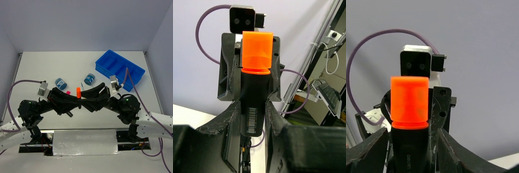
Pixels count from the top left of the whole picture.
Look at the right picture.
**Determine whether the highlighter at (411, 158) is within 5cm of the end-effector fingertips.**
Yep

